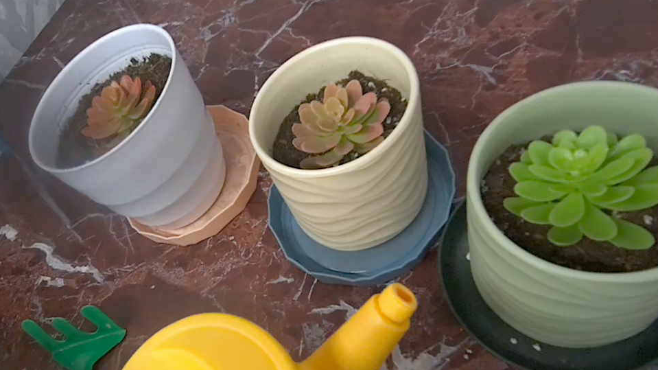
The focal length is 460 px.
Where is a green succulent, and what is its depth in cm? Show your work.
Pixel: (578, 176)
Edges: (580, 239), (597, 125)
Apparent span = √((597 − 580)² + (239 − 125)²) = 115 px
Real span ≈ 5.4 cm
Depth = focal length × real span ÷ apparent span = 460 × 5.4 ÷ 115 = 21.6 cm
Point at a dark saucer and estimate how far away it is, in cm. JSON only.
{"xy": [606, 362], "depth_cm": 24.3}
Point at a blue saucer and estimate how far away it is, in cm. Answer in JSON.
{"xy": [363, 268], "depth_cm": 32.3}
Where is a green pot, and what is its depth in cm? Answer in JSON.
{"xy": [573, 308], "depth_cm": 21.1}
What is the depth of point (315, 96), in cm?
32.7
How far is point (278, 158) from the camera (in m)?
0.306
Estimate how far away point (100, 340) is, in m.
0.377
